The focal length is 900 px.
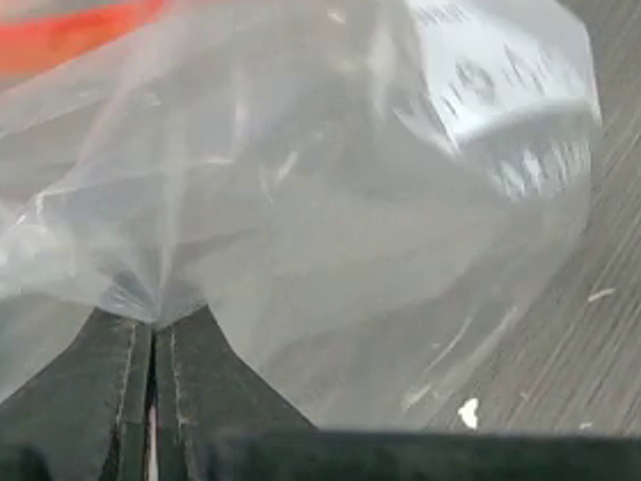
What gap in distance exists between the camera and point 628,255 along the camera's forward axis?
1.148 ft

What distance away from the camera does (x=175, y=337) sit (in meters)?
0.11

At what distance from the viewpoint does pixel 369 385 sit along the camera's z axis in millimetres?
228

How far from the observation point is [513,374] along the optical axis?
0.34 m

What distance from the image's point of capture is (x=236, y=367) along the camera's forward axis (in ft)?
0.34

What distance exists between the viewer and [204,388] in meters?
0.10

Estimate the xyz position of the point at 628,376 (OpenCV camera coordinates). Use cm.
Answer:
(10.3, 4.6, 33.0)

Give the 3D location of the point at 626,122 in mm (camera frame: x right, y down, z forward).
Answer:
(118, -47, 375)

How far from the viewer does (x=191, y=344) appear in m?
0.11

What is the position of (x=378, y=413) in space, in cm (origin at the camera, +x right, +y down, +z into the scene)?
(1.4, 4.3, 23.2)

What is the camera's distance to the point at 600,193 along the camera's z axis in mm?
362

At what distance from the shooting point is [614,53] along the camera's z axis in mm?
389
